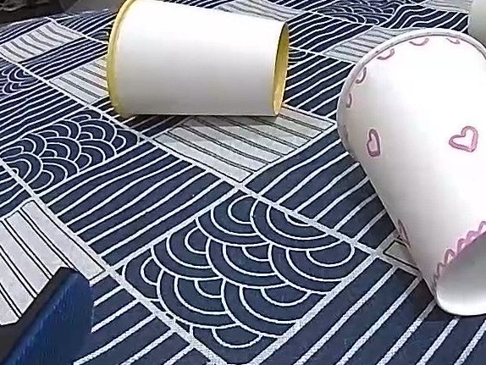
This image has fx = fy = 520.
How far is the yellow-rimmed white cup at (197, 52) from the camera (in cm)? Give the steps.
Physical size ≈ 6.0 cm
Endpoints: (189, 117), (204, 9)
Size in the image = √((204 − 189)² + (117 − 9)²) = 109 px
Depth = focal length × physical size ÷ size in the image = 520 × 6.0 ÷ 109 = 28.6 cm
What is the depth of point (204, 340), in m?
0.17
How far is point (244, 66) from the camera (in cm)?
26.8
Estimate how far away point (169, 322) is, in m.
0.17
